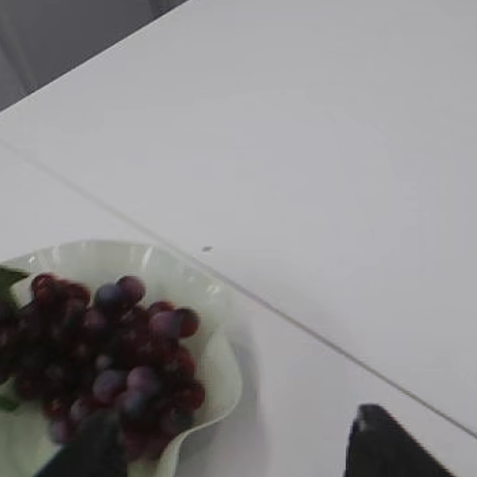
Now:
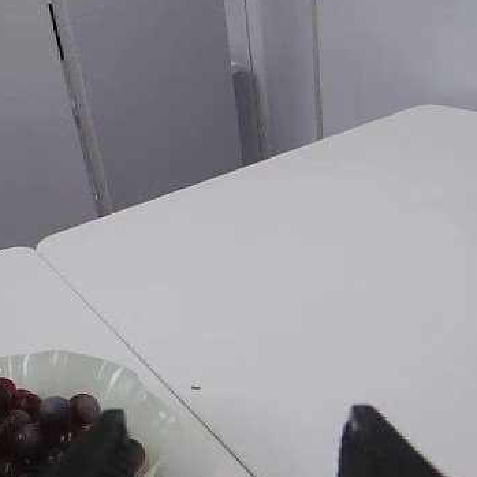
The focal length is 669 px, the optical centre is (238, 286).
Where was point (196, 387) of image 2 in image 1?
[207, 248]
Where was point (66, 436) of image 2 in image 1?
[127, 315]
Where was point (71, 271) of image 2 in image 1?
[38, 150]
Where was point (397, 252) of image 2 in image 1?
[356, 85]
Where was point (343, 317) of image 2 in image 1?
[323, 160]
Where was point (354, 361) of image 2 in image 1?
[344, 201]
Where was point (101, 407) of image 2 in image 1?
[141, 284]
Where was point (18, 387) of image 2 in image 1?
[59, 278]
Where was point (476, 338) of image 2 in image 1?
[446, 162]
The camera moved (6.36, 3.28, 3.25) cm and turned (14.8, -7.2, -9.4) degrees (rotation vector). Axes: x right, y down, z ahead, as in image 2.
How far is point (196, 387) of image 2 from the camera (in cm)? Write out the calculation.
Same point in image 1: (207, 248)
Lens distortion: small
With the camera's turn undone = (207, 248) rotated by (-14.8, 7.2, 9.4) degrees = (284, 425)
Disparity in x = 284 - 196 = 88 px
Pixels from centre = 284 - 238 = 46 px
Depth = (focal length * move right - pixels from centre * move ahead) / disparity = (669 * 6.36 - 46 * 3.25) / 88 = (4254.84 - 149.5) / 88 = 4105.34 / 88 = 46.7 cm
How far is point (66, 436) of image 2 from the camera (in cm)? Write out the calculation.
Same point in image 1: (127, 315)
Lens distortion: small
With the camera's turn undone = (127, 315) rotated by (-14.8, 7.2, 9.4) degrees = (191, 479)
Disparity in x = 191 - 66 = 125 px
Pixels from centre = 191 - 238 = -47 px
Depth = (focal length * move right - pixels from centre * move ahead) / disparity = (669 * 6.36 - (-47) * 3.25) / 125 = (4254.84 - (-152.75)) / 125 = 4407.59 / 125 = 35.3 cm
